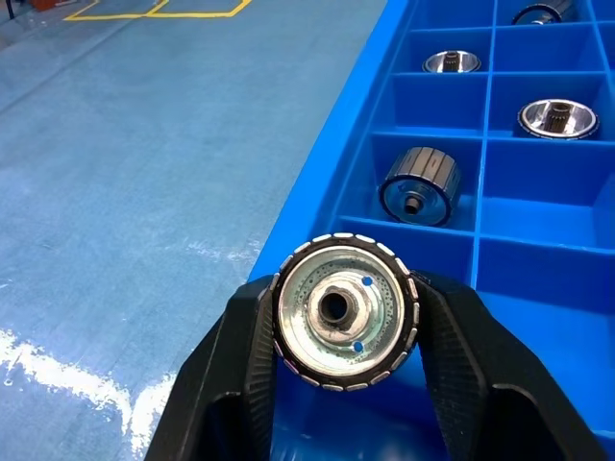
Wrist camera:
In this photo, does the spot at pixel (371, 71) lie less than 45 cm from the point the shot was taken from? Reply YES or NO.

YES.

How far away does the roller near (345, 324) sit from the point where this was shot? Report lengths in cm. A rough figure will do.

9 cm.

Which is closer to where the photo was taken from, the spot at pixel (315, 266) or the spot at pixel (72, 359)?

The spot at pixel (315, 266).

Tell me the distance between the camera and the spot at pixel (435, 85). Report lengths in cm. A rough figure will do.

21 cm.

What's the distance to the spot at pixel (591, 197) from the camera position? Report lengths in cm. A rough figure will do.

18 cm.

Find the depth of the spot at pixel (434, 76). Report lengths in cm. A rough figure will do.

21 cm.

